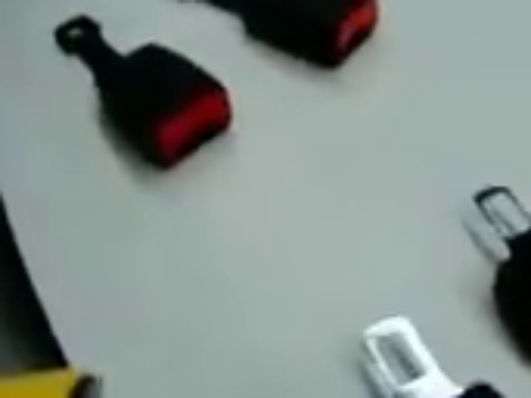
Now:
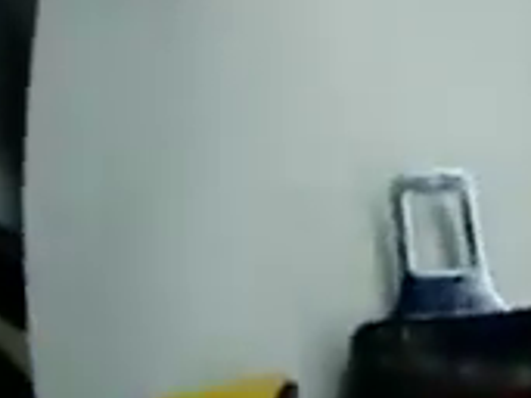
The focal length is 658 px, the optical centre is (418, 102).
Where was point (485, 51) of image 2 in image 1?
[376, 226]
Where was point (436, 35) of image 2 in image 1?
[339, 225]
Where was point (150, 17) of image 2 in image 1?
[127, 265]
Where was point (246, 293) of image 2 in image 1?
out of view
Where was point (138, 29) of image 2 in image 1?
[122, 277]
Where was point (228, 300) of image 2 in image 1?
out of view
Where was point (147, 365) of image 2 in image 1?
out of view
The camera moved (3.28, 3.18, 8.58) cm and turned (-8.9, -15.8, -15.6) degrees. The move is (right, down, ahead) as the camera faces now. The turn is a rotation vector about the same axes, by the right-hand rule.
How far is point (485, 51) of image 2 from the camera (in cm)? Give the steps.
Same point in image 1: (376, 226)
Lens distortion: small
Without the rotation = (376, 226) rotated by (8.9, 15.8, 15.6) degrees = (539, 133)
Shift in y = 133 - 51 = 82 px
Pixels from centre = 133 - 102 = 31 px
Depth = (focal length * move down - pixels from centre * move ahead) / shift = (658 * 3.18 - 31 * 8.58) / 82 = (2092.44 - 265.98) / 82 = 1826.46 / 82 = 22.3 cm
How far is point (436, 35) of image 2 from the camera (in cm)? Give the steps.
Same point in image 1: (339, 225)
Lens distortion: small
Without the rotation = (339, 225) rotated by (8.9, 15.8, 15.6) degrees = (504, 121)
Shift in y = 121 - 35 = 86 px
Pixels from centre = 121 - 102 = 19 px
Depth = (focal length * move down - pixels from centre * move ahead) / shift = (658 * 3.18 - 19 * 8.58) / 86 = (2092.44 - 163.02) / 86 = 1929.42 / 86 = 22.4 cm
